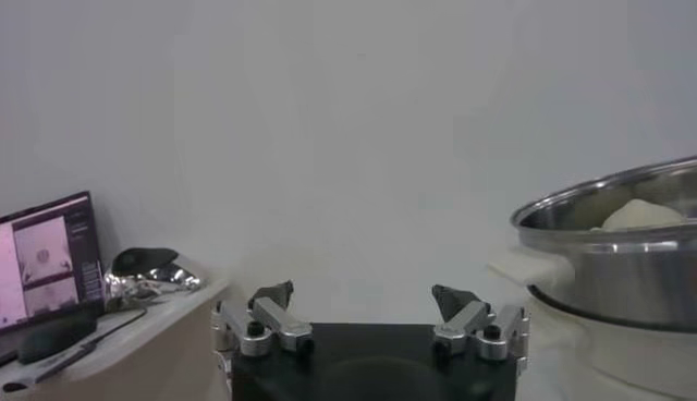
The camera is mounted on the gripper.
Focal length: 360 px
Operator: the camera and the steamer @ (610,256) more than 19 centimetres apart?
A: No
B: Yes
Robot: B
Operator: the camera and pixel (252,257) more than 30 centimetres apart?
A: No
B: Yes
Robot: B
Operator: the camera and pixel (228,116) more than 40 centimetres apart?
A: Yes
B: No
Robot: A
